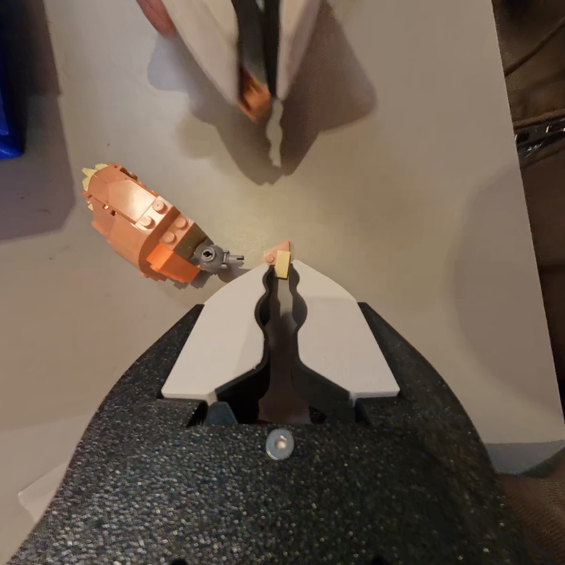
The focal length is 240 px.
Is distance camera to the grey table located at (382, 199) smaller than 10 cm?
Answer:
nope
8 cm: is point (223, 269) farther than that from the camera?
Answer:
yep
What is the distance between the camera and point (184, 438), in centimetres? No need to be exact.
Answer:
Point (184, 438) sits about 5 cm away.
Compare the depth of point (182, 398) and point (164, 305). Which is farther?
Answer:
Farther: point (164, 305)
